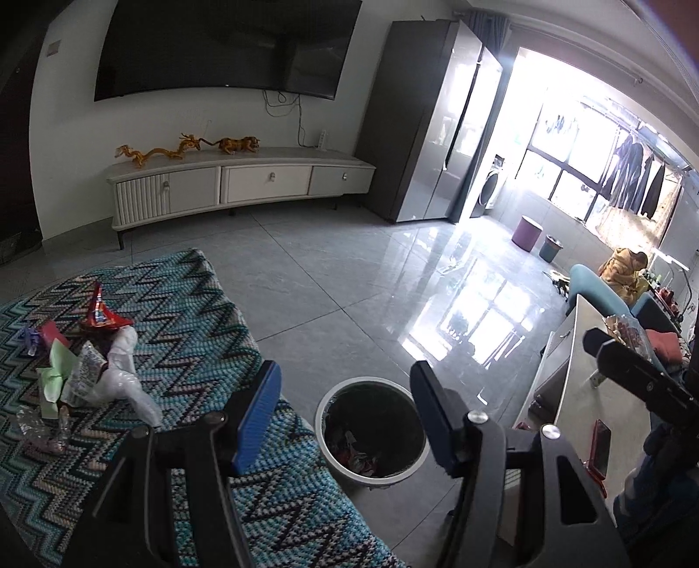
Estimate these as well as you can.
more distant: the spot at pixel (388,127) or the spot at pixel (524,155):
spot at pixel (524,155)
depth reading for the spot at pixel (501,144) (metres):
2.30
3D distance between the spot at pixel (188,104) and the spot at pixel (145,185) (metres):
0.54
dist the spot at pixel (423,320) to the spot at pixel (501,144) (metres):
2.52
